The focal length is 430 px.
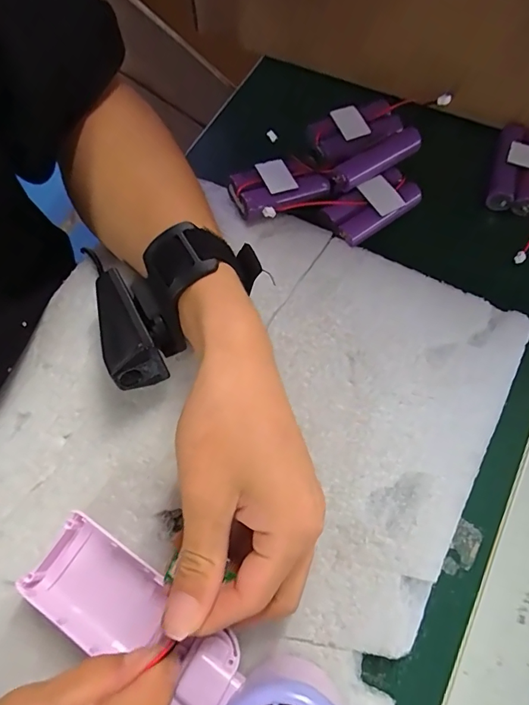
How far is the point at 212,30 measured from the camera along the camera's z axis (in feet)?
1.278

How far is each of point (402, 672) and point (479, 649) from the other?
0.137 feet

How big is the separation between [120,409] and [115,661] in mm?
126

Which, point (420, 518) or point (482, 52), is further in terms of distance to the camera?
point (482, 52)

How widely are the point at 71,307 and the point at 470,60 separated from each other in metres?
0.323

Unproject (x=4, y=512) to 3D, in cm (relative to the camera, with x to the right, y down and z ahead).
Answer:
(-14.1, 8.7, 23.4)

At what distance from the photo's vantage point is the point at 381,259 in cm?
29.7

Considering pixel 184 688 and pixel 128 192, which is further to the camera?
pixel 128 192

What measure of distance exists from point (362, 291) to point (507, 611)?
0.648 ft

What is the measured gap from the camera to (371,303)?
0.282 m

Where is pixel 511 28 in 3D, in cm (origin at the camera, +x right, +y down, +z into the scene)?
(13.6, -17.9, 24.3)

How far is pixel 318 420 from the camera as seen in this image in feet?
0.832

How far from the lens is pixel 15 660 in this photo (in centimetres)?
20.8

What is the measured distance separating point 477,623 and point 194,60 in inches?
27.00

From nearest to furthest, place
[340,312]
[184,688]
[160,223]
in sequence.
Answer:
1. [184,688]
2. [160,223]
3. [340,312]

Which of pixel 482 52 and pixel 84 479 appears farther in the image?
pixel 482 52

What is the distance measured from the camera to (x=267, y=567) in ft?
0.565

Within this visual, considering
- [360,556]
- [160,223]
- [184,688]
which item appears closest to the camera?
[184,688]

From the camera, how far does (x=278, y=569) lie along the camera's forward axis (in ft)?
0.561

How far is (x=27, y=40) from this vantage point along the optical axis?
20.7 centimetres

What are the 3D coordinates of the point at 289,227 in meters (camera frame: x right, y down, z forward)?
(0.018, -0.088, 0.307)

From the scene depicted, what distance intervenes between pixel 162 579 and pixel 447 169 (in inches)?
13.36

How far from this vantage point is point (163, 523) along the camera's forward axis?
23.9 cm
